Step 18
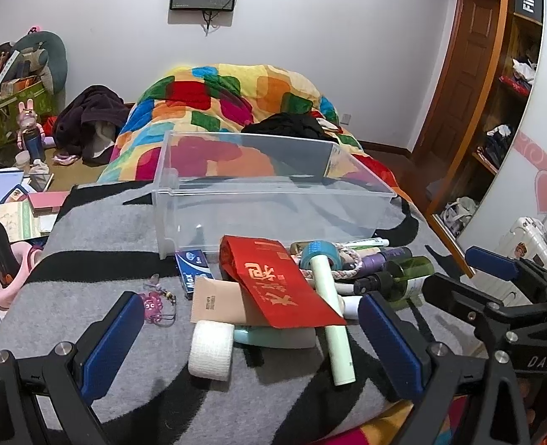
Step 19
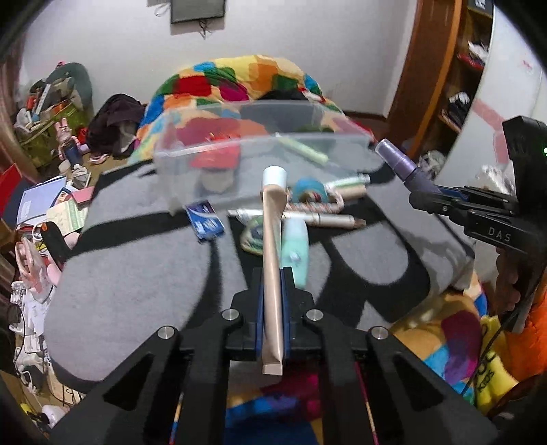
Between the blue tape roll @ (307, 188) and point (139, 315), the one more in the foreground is point (139, 315).
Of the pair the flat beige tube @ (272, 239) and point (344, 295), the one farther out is point (344, 295).
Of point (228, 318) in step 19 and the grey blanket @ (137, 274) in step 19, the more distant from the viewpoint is the grey blanket @ (137, 274) in step 19.
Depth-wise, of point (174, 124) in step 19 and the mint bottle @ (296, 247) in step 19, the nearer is the mint bottle @ (296, 247) in step 19.
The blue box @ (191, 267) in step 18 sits 22 centimeters from the camera.
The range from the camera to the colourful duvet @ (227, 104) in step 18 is 82 centimeters.
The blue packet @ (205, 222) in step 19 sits 20 centimeters from the camera.
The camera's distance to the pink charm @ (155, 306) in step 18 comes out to 18 centimeters.
